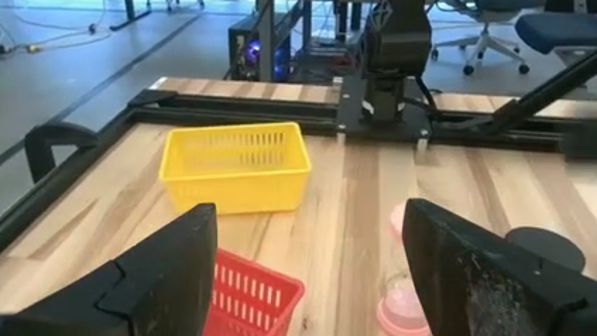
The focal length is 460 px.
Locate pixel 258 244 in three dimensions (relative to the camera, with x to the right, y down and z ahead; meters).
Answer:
(-0.039, 0.074, 0.447)

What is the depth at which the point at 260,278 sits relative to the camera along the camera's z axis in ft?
1.117

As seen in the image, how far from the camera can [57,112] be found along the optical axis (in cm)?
266.8

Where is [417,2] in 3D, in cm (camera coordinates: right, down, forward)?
(13.4, -18.8, 51.4)

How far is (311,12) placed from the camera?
2.763m

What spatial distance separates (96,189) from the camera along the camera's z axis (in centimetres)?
52.5

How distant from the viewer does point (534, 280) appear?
0.069 m

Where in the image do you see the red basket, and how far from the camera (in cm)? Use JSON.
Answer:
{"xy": [242, 307], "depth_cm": 35.7}

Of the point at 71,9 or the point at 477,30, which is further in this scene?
the point at 71,9

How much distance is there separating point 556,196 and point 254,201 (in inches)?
13.17

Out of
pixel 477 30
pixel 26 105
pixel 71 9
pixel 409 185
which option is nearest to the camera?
pixel 409 185

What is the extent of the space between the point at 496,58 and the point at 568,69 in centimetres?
297.7

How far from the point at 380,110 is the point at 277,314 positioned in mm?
357

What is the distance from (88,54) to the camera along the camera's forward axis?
3.584 metres

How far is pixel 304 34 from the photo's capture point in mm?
2771

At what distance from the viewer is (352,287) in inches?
15.87

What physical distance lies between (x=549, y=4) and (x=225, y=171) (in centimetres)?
284.1

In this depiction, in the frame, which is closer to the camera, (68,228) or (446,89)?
(68,228)
